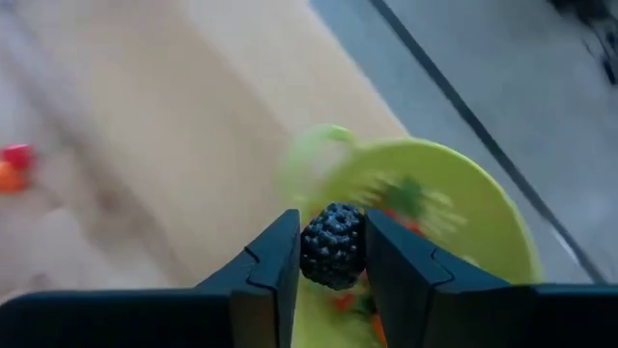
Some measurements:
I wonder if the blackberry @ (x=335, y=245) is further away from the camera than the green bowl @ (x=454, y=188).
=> nope
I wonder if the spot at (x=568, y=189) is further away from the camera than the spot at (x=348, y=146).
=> yep
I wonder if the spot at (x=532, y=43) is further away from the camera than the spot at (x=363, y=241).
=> yep
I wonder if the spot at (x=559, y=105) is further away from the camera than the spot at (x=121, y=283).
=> yep
